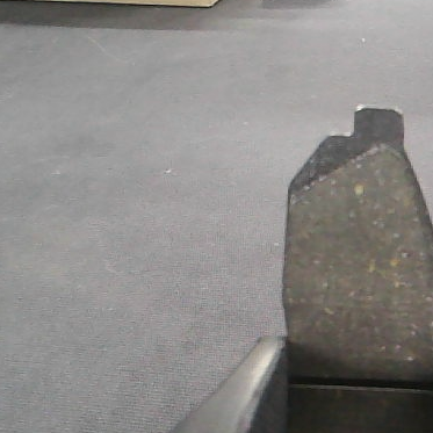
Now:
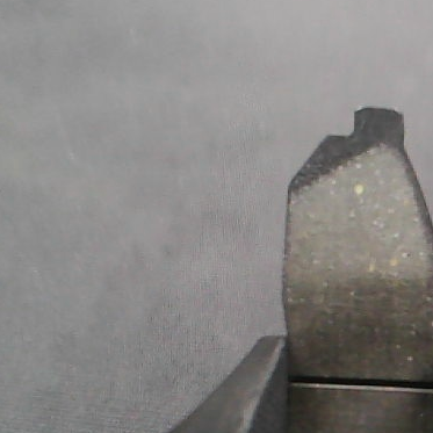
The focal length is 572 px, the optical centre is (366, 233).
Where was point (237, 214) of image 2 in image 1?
[250, 316]
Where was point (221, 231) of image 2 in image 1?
[235, 330]
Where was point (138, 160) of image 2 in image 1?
[166, 273]
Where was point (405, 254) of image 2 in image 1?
moved
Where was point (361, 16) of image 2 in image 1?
hidden
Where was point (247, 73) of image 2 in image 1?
[265, 206]
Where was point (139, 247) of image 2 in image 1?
[161, 343]
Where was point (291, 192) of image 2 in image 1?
moved
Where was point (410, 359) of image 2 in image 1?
moved
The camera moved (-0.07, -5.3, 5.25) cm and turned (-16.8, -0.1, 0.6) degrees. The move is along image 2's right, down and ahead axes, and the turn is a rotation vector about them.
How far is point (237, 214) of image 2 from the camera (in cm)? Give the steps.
Match in image 1: (250, 316)
Lens distortion: small
Corrected for the turn = (250, 316) rotated by (16.8, 0.1, -0.6) degrees = (251, 148)
Shift in y = 148 - 214 = -66 px
Pixels from centre = 148 - 233 = -85 px
Depth = (focal length * move down - pixels from centre * move ahead) / shift = (572 * (-5.3) - (-85) * 5.25) / (-66) = (-3031.6 - (-446.25)) / (-66) = -2585.35 / (-66) = 39.2 cm
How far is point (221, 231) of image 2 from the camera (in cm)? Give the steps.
Match in image 1: (235, 330)
Lens distortion: small
Corrected for the turn = (235, 330) rotated by (16.8, 0.1, -0.6) degrees = (237, 162)
Shift in y = 162 - 231 = -69 px
Pixels from centre = 162 - 233 = -71 px
Depth = (focal length * move down - pixels from centre * move ahead) / shift = (572 * (-5.3) - (-71) * 5.25) / (-69) = (-3031.6 - (-372.75)) / (-69) = -2658.85 / (-69) = 38.5 cm
